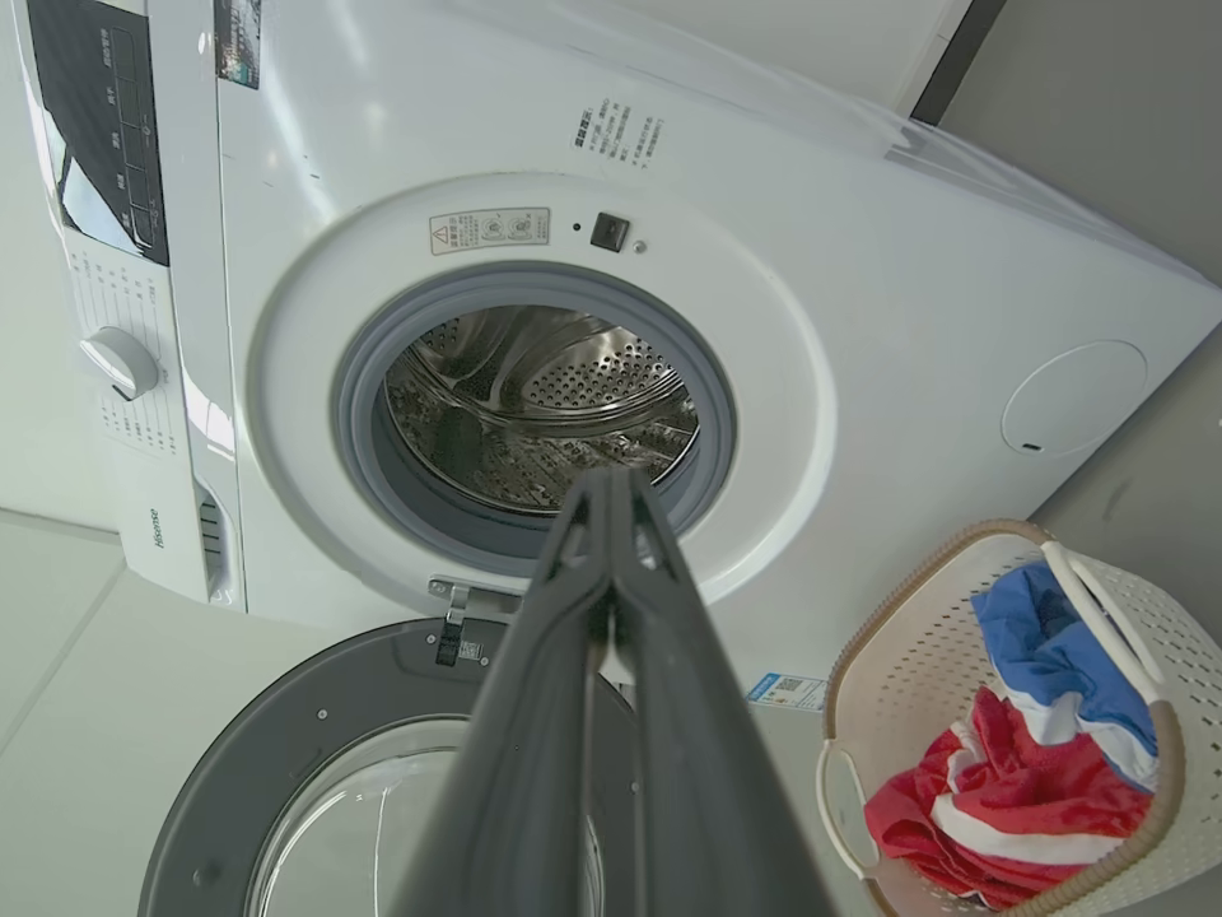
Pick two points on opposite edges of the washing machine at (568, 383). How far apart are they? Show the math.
True span ≈ 88.3 cm
Edges: (104, 456), (1208, 283)
Span in the image = sqrt((1208 - 104)^2 + (456 - 283)^2) = 1117 px
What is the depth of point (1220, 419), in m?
0.467
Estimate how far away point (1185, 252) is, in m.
0.517
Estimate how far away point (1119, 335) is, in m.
0.458
